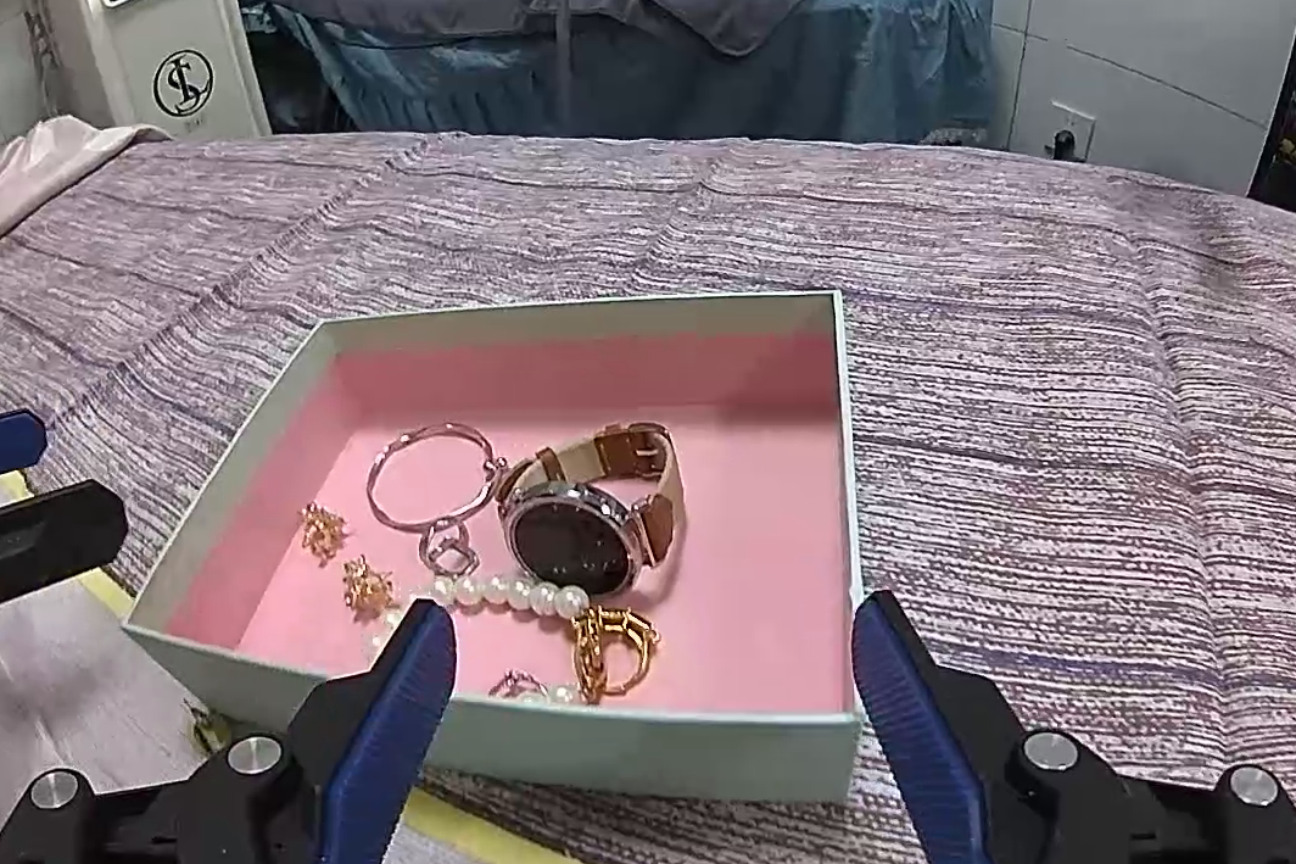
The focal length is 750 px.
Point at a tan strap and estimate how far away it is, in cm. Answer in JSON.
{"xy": [633, 451], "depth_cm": 24.9}
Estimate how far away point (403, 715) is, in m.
0.09
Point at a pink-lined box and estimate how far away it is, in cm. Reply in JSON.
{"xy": [763, 545], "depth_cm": 22.4}
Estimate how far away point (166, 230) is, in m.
0.46
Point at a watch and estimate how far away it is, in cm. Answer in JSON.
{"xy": [567, 528], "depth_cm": 20.3}
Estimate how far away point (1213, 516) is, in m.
0.20
